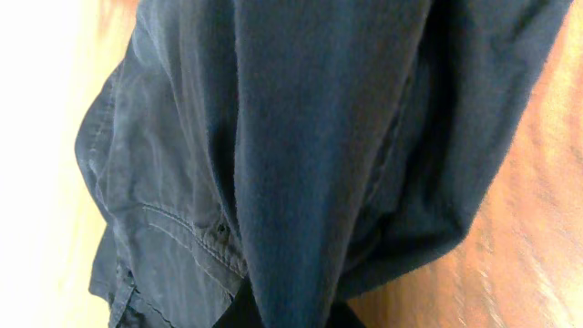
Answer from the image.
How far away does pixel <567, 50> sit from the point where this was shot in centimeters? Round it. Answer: 10
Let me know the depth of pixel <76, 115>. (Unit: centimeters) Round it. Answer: 38
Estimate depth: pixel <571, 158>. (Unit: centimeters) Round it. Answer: 10
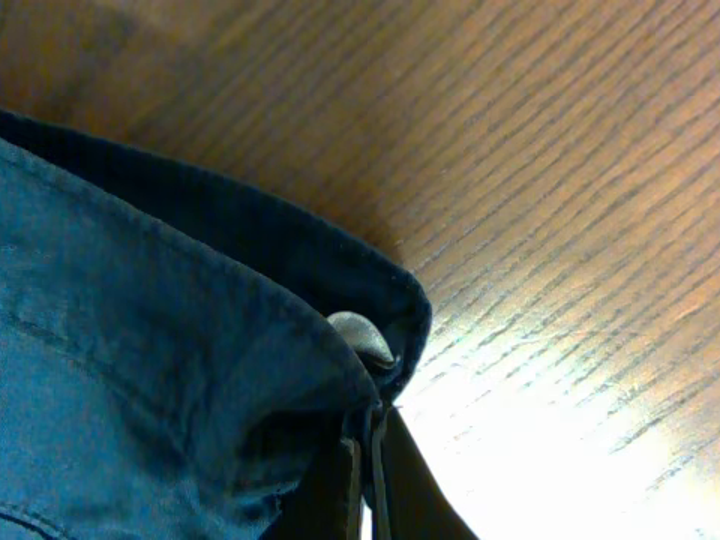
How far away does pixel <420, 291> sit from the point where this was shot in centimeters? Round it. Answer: 12
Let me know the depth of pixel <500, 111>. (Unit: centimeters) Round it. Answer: 12
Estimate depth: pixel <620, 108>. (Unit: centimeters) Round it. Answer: 11
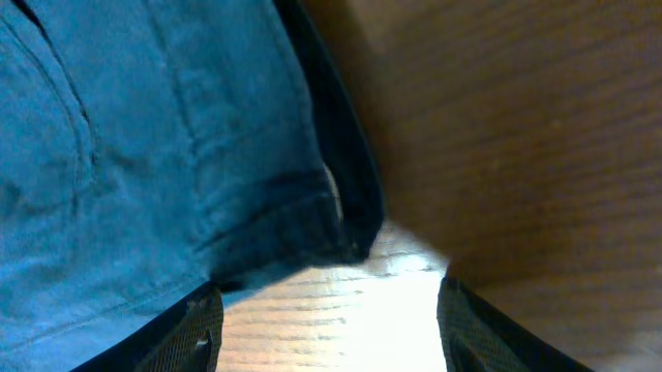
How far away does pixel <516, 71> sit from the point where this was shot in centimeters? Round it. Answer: 8
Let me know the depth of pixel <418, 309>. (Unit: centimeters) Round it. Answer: 10
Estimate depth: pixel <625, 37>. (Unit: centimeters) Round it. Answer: 7
